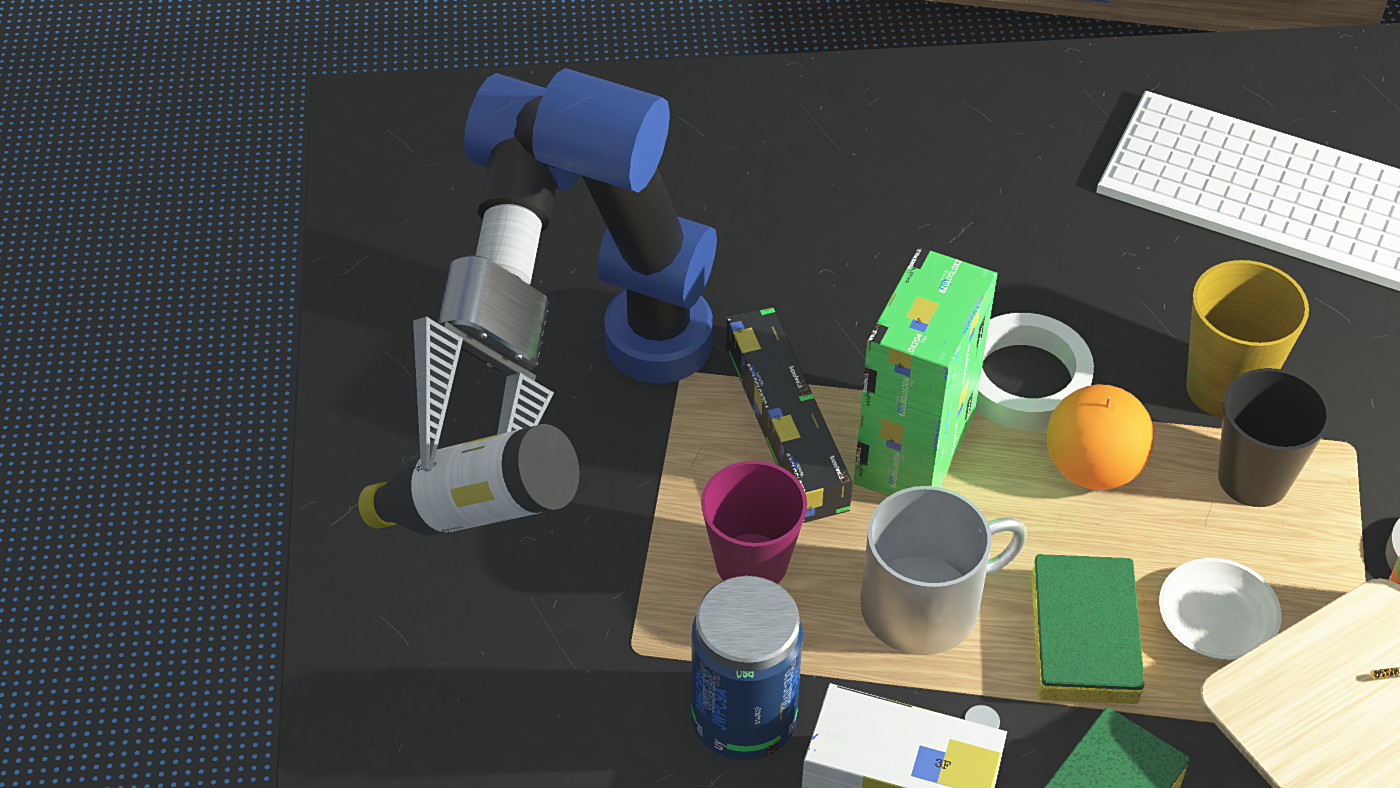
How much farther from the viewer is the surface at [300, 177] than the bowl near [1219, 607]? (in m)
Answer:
~1.41 metres
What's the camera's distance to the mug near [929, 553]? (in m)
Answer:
~1.63 metres
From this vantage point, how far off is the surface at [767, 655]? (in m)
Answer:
~1.43 metres
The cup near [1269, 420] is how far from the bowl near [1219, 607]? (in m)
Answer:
~0.16 metres
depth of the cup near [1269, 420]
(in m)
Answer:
~1.68 metres
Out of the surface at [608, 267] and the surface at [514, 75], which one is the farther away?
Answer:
the surface at [514, 75]
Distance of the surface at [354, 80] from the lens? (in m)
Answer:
~1.97 metres
